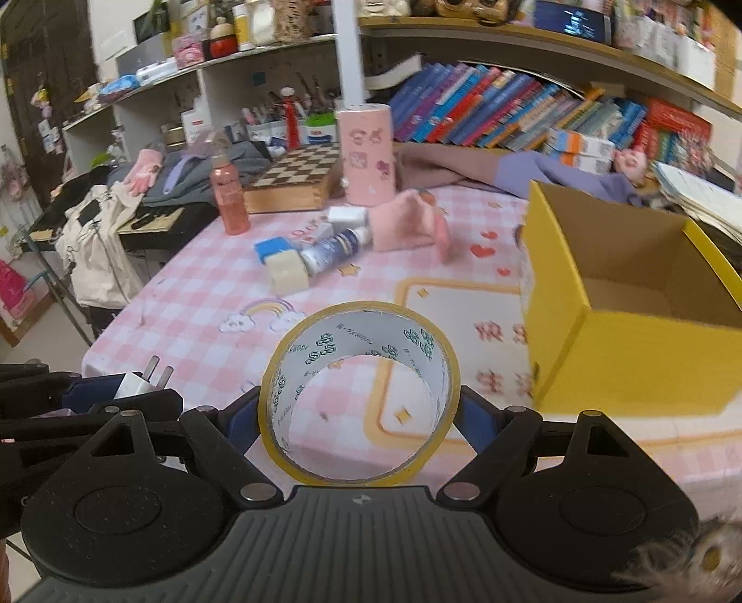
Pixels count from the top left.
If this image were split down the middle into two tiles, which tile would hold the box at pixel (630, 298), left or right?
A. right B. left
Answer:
A.
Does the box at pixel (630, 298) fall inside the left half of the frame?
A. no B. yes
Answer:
A.
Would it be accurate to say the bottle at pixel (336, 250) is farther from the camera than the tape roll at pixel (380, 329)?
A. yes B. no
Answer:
A.
